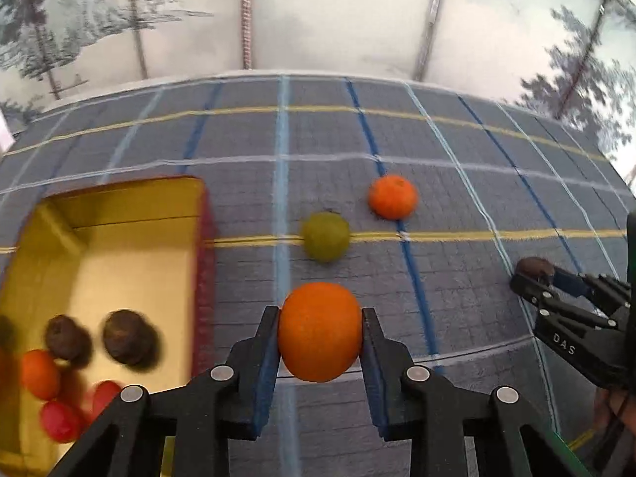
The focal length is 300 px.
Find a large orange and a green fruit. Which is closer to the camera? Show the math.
Large orange: pixel (320, 335), depth ~ 9.9 cm
Green fruit: pixel (326, 231), depth ~ 21.4 cm
Compare the depths: 9.9 < 21.4
Closer to the camera: large orange
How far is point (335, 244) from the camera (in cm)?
21.5
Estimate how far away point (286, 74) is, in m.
0.452
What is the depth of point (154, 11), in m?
0.665
